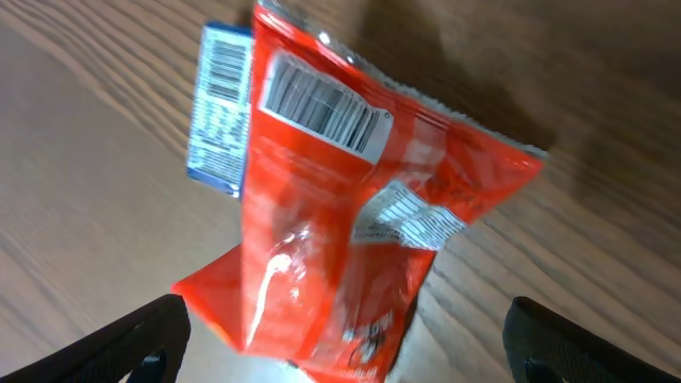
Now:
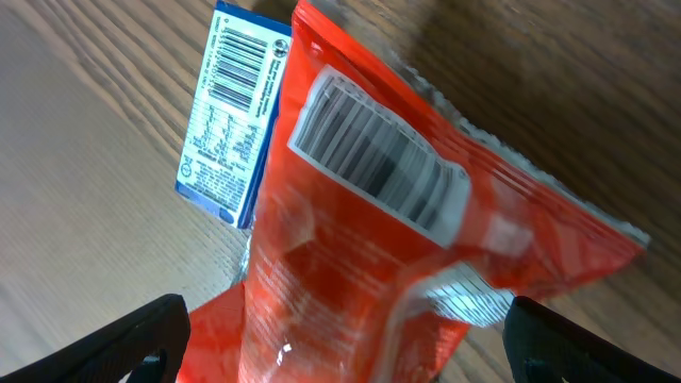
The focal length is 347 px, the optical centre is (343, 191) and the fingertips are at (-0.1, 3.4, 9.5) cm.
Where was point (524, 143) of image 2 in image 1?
[450, 98]
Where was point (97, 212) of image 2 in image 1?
[125, 211]
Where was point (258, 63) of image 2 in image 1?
[240, 64]
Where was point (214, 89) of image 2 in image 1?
[210, 89]
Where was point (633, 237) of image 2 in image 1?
[533, 154]
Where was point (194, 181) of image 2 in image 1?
[201, 165]
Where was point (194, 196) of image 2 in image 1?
[203, 177]
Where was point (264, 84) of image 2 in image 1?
[247, 79]
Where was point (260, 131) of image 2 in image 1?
[247, 116]
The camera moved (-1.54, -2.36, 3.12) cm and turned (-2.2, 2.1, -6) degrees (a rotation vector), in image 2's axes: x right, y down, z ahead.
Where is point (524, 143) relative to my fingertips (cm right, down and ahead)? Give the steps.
Match in image 1: (450, 98)
Lens distortion: small
Corrected for the turn = (450, 98) rotated by (2.2, -2.1, 6) degrees = (447, 96)
Parallax in x = 447 - 524 = -77 px
Pixels from centre = 447 - 343 = 104 px
Depth = (focal length × move right - pixels from centre × move ahead) / parallax = (347 × (-1.54) - 104 × 3.12) / (-77) = (-534.38 - 324.48) / (-77) = -858.86 / (-77) = 11.2 cm
Right of the camera = (x - centre x) × depth / focal length = (524 - 343) × 11.2 / 347 = 5.8 cm
Down from the camera = (y - centre y) × depth / focal length = (143 - 191) × 11.2 / 347 = -1.5 cm
Offset = (right, down, depth) - fingertips = (5.8, -1.5, 11.2) - (-0.1, 3.4, 9.5) = (5.9, -4.9, 1.7) cm
Would the fingertips close on that exact spot? no
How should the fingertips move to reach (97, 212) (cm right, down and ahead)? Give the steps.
Match in image 1: (125, 211)
Lens distortion: small
Corrected for the turn = (125, 211) rotated by (2.2, -2.1, 6) degrees = (107, 174)
Parallax in y = 174 - 212 = -38 px
Pixels from centre = 174 - 191 = -17 px
Depth = (focal length × move down - pixels from centre × move ahead) / parallax = (347 × (-2.36) - (-17) × 3.12) / (-38) = (-818.92 - (-53.04)) / (-38) = -765.88 / (-38) = 20.2 cm
Right of the camera ≈ -14.5 cm
Down from the camera ≈ 1.2 cm
Offset = (right, down, depth) - fingertips = (-14.5, 1.2, 20.2) - (-0.1, 3.4, 9.5) = (-14.4, -2.2, 10.7) cm
Would the fingertips close on that exact spot? no
